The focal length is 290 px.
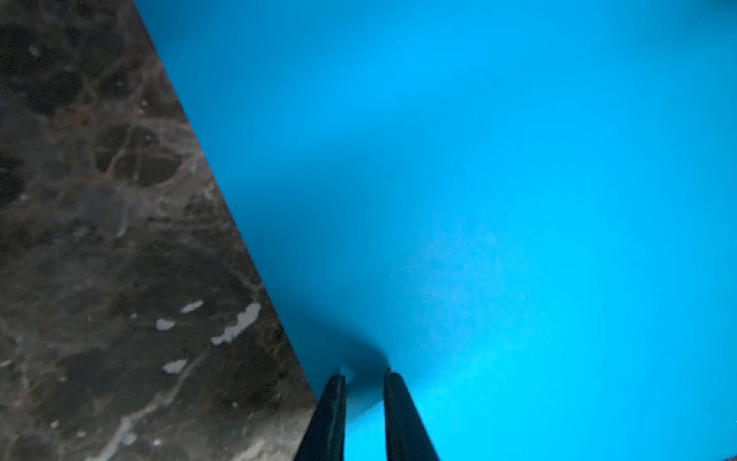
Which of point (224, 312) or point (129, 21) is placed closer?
point (129, 21)

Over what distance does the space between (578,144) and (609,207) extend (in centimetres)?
2.2

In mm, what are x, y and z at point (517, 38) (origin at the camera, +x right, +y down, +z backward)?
(38, -46, -75)

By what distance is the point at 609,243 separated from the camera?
9.3cm

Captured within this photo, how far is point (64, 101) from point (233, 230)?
47 millimetres

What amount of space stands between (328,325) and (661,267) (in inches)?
4.28

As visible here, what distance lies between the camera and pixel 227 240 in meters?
0.080

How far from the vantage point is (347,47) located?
0.234ft

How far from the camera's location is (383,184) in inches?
3.14

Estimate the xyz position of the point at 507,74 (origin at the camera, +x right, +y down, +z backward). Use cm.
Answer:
(3.7, -3.9, -7.7)

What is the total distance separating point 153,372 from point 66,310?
0.028 metres

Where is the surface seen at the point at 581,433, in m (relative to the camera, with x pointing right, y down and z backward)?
(0.078, 0.070, -0.111)

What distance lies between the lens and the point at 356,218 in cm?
8.1

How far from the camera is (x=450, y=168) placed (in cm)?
8.1

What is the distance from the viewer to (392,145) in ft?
0.255

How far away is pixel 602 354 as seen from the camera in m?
0.103

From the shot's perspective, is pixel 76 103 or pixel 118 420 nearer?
pixel 76 103

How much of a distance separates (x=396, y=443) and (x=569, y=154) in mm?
85

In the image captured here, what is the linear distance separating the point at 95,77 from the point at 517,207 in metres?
0.113

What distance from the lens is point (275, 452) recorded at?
0.324ft
